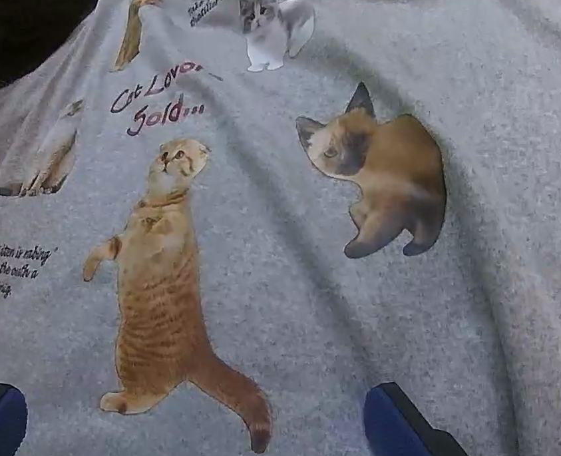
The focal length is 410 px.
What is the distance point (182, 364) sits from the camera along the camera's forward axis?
139 millimetres

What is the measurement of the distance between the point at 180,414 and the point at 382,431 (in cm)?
7.0

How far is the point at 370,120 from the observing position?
16.0cm

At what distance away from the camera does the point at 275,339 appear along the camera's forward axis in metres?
0.135

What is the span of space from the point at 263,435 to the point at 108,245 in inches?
4.25

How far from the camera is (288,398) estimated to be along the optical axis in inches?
4.91

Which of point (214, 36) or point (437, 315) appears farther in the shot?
point (214, 36)

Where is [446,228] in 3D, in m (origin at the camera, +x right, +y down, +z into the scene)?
(0.056, -0.001, 0.130)

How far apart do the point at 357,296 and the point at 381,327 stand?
1.3 cm

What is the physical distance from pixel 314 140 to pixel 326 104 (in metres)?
0.019

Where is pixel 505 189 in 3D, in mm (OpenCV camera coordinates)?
(77, -15, 125)

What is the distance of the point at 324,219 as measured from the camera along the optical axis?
15.0 cm

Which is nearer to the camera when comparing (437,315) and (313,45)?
(437,315)

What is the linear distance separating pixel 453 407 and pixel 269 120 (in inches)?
5.31

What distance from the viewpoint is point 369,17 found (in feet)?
0.614

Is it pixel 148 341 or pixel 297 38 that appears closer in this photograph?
pixel 148 341

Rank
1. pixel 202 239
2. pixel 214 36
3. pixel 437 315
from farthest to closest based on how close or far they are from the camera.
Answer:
pixel 214 36, pixel 202 239, pixel 437 315

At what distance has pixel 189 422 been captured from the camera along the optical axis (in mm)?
127

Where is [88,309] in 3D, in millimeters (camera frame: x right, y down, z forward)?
(-80, 34, 158)

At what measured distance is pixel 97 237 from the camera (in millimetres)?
178

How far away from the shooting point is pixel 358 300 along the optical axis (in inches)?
5.25

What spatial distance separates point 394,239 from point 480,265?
0.032 m

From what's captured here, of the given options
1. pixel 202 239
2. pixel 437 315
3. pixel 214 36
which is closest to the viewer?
pixel 437 315
